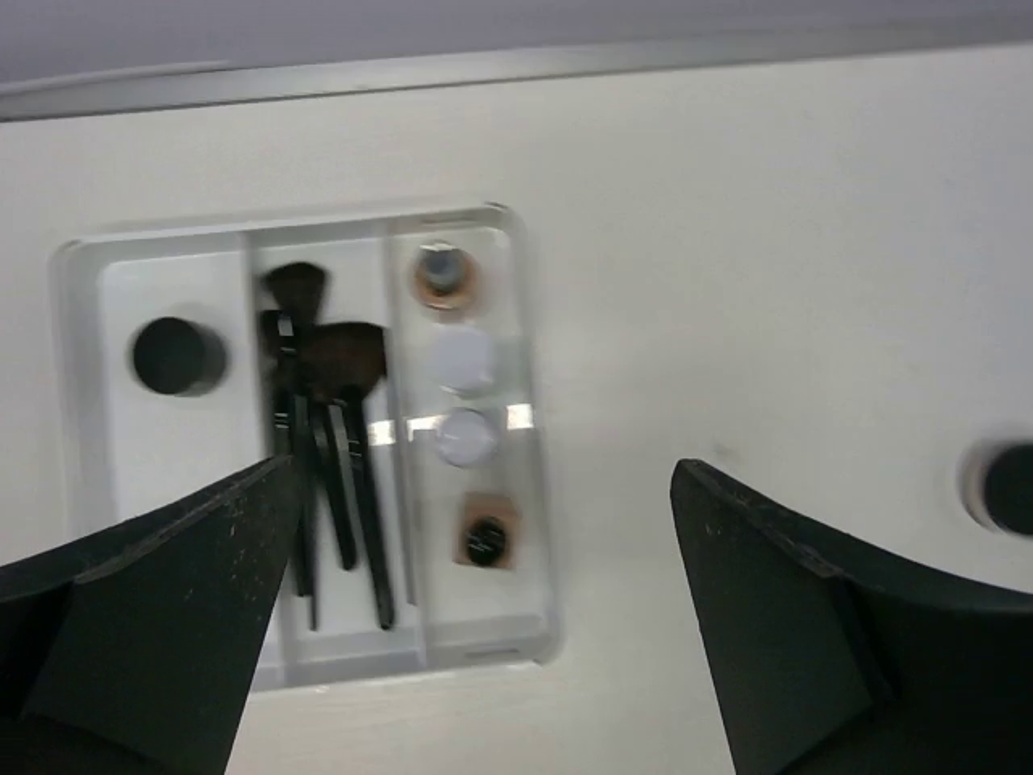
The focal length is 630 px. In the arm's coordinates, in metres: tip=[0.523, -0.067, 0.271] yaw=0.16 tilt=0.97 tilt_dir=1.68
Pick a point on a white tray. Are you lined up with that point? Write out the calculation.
White tray: at (141, 448)
Where the gripper would land, going straight down: (470, 460)
Gap right in the image ~ -0.202 m
Gap up in the image ~ 0.005 m
Image right, in the arm's axes = (cos(yaw), sin(yaw)) = (cos(0.16), sin(0.16)) = (0.987, 0.159)
Image up, in the arm's axes = (-sin(yaw), cos(yaw)) = (-0.159, 0.987)
Move = gap right * image right + gap up * image up = -0.202 * (0.987, 0.159) + 0.005 * (-0.159, 0.987) = (-0.200, -0.027) m
New position = tip + move = (0.523, -0.067) + (-0.200, -0.027) = (0.323, -0.094) m
Distance to move = sqrt((-0.200)**2 + (-0.027)**2) = 0.202 m
Lined up (within 0.02 m)? 0.202 >= 0.02, so no
